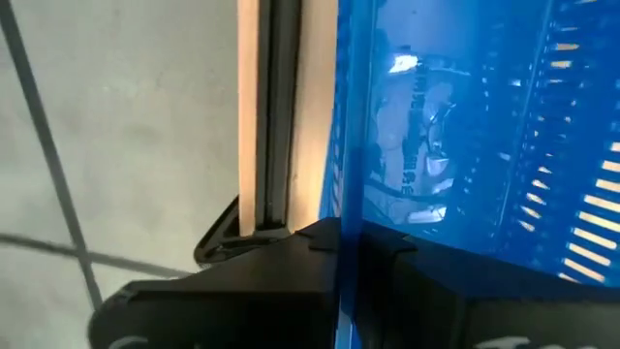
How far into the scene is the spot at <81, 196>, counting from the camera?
Looks like 0.928 m.
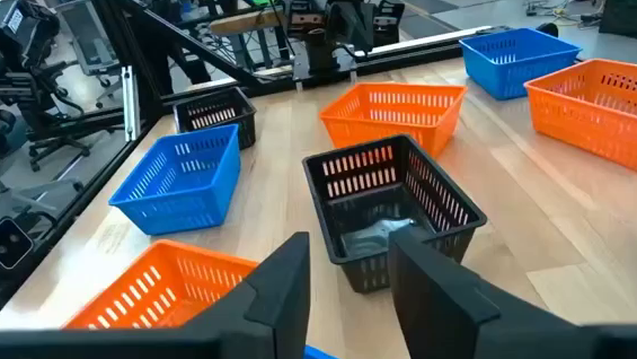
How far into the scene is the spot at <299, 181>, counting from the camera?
Looks like 0.442 m.
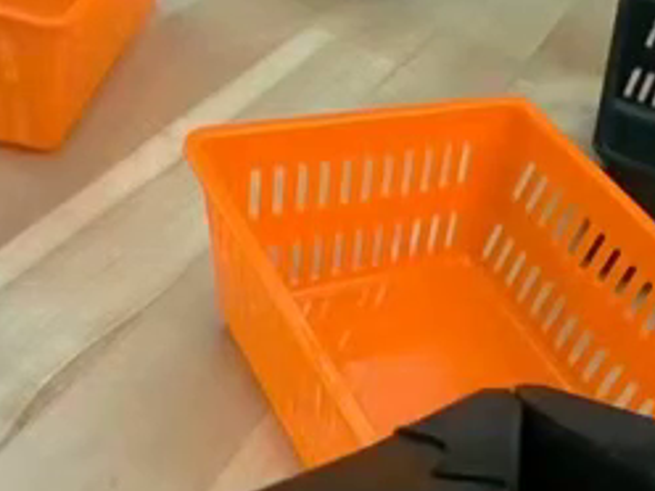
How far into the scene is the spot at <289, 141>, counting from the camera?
Looks like 0.238 m.
